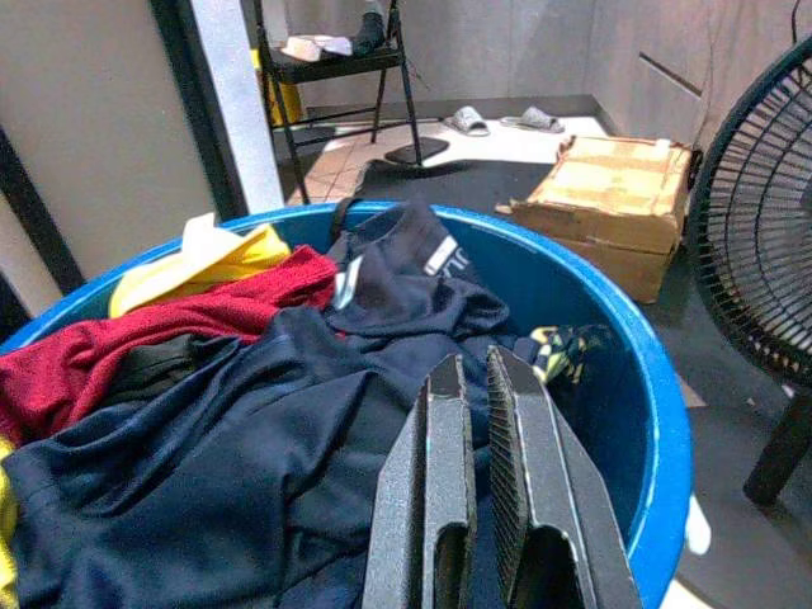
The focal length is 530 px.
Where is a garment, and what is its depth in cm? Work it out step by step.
Pixel: (216, 256)
Edge pixels: (120, 280), (273, 230)
Apparent size = √((273 − 120)² + (280 − 230)²) = 161 px
Real size ≈ 8.7 cm
Distance = focal length × real size ÷ apparent size = 530 × 8.7 ÷ 161 = 28.6 cm
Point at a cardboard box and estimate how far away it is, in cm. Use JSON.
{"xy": [610, 202], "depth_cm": 101.3}
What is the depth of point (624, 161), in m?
1.138
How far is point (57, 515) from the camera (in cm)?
19.1
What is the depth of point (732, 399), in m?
0.847
